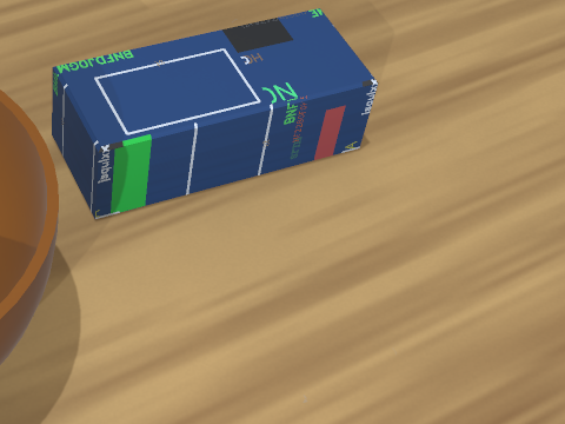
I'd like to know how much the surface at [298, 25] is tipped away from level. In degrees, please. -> 0°
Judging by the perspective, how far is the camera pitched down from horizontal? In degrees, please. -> 47°
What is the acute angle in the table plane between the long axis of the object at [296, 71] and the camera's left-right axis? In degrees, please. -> 27°
